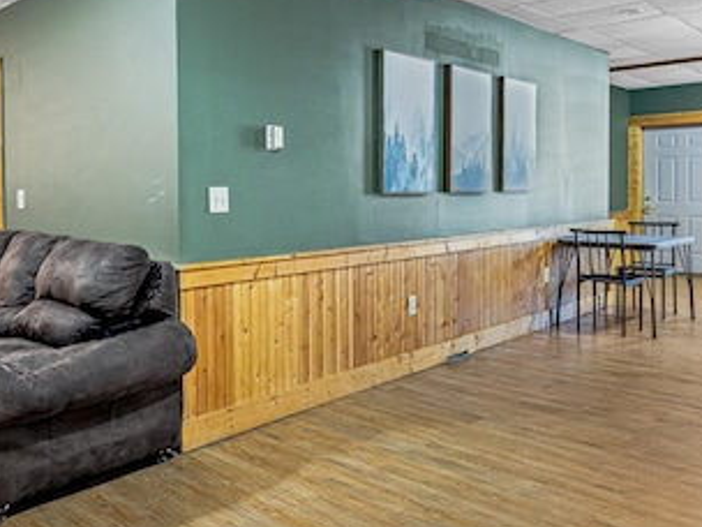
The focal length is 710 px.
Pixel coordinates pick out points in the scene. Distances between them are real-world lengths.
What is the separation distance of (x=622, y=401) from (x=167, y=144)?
3037mm

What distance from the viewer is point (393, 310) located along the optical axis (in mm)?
4862

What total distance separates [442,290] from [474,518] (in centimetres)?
247

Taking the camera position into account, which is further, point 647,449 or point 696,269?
point 696,269

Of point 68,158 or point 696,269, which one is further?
point 696,269

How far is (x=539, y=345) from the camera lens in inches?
239

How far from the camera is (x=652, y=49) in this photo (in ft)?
24.6

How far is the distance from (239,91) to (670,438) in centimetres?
276

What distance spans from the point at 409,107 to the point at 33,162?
8.33 feet

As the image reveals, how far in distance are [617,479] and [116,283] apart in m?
2.32

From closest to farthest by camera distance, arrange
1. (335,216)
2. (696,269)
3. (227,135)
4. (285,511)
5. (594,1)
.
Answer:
(285,511)
(227,135)
(335,216)
(594,1)
(696,269)

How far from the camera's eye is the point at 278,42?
388cm

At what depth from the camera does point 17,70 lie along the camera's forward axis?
436cm

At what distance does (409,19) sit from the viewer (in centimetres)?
489

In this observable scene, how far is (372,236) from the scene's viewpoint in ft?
15.4

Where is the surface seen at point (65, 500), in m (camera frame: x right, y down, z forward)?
(-1.18, 0.97, 2.90)

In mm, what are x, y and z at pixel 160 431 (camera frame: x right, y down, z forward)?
(-888, 765, 3289)

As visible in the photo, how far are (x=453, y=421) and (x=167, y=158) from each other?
2.08 m

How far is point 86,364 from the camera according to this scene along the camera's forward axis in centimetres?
281

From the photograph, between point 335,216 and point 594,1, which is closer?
point 335,216

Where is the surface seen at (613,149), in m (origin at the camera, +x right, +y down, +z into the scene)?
(3.47, -1.63, 10.59)

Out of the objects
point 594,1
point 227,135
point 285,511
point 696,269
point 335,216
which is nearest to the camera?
point 285,511

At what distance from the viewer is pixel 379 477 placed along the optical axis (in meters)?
3.36
